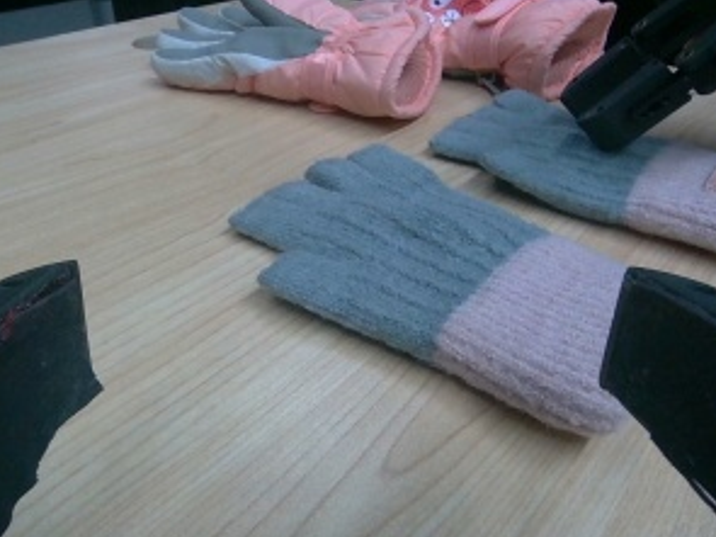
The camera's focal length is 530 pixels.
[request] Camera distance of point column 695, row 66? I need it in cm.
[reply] about 23 centimetres
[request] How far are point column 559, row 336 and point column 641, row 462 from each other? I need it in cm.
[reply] about 4 centimetres
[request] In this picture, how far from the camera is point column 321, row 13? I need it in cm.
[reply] about 35 centimetres
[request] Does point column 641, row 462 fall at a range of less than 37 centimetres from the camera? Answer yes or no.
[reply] yes
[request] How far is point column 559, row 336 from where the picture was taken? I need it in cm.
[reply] about 16 centimetres
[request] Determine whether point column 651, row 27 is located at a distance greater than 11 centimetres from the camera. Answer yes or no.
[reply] yes
